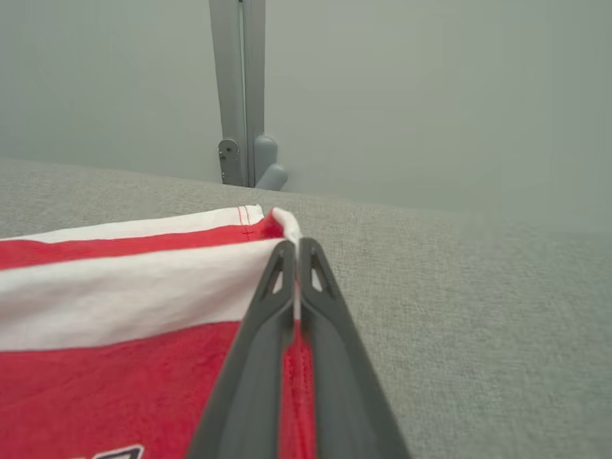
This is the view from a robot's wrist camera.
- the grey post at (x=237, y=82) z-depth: 49.4 centimeters.
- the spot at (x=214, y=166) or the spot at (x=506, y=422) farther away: The spot at (x=214, y=166).
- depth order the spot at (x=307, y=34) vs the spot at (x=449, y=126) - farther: The spot at (x=449, y=126).
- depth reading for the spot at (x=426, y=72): 46.8 centimeters.
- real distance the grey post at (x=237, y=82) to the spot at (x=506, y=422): 49.7 centimeters.
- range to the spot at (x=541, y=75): 45.9 centimeters.
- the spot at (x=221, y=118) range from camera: 52.9 centimeters.
